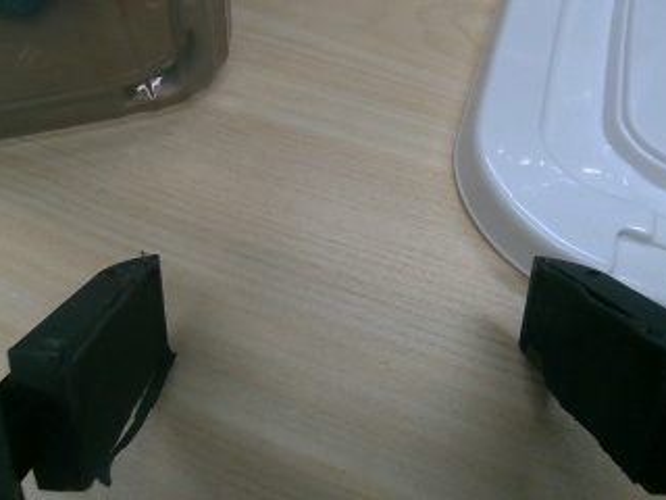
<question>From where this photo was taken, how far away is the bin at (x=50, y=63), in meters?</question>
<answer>0.139m</answer>
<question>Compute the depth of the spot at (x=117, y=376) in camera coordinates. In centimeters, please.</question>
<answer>6.8cm</answer>
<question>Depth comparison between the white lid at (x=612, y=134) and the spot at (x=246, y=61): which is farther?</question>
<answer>the spot at (x=246, y=61)</answer>
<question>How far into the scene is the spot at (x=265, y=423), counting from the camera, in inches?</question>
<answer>3.7in</answer>
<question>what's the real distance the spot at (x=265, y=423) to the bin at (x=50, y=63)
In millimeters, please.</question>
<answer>132mm</answer>
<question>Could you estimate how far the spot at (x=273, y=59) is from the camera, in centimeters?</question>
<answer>14.9cm</answer>
